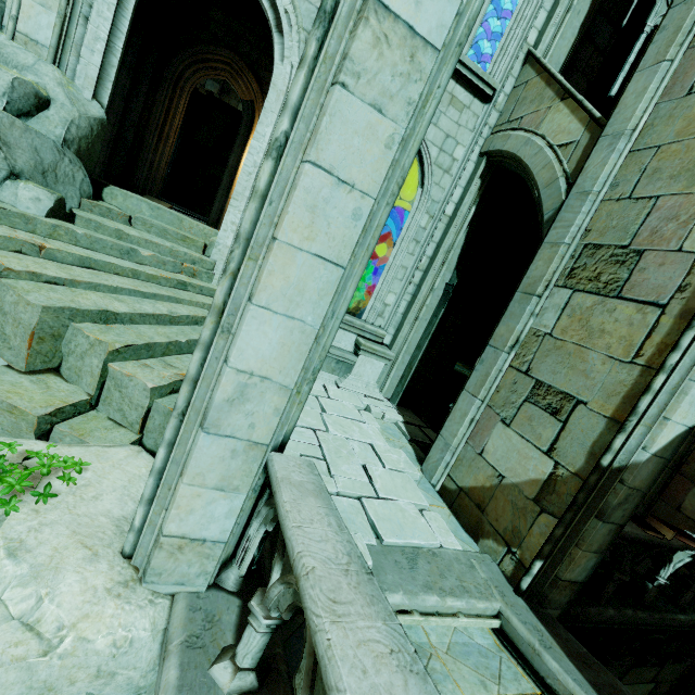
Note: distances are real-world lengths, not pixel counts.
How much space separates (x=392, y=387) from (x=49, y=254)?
723 centimetres

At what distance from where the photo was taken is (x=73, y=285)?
4.70 meters

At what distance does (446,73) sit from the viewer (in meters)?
2.09

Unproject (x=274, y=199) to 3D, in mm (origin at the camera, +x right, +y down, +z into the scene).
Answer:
(-430, -869, 2037)

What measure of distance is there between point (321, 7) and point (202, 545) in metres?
3.41

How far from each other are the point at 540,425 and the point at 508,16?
38.3ft

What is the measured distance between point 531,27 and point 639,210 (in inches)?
242

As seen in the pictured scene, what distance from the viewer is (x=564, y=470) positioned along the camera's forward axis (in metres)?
4.17

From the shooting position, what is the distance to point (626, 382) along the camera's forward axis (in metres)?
3.89

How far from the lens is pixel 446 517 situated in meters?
5.24

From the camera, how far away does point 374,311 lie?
894 centimetres

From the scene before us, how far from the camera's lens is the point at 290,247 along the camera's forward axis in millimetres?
2002

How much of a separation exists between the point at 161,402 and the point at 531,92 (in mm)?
9053

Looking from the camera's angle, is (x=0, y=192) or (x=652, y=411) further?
(x=0, y=192)

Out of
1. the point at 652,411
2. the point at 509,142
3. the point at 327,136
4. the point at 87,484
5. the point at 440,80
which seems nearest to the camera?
the point at 327,136

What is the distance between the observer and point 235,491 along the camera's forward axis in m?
2.42

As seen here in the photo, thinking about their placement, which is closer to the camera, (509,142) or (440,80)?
(440,80)

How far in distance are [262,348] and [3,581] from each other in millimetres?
2149

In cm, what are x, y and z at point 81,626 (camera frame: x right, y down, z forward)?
(-159, 167, 208)

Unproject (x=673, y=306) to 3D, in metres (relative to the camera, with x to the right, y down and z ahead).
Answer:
(3.50, -0.44, 3.72)

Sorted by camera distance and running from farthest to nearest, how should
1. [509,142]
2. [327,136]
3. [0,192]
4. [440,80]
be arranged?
1. [509,142]
2. [0,192]
3. [440,80]
4. [327,136]

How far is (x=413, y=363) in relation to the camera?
8.78 meters

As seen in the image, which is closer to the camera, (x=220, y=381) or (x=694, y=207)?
(x=220, y=381)
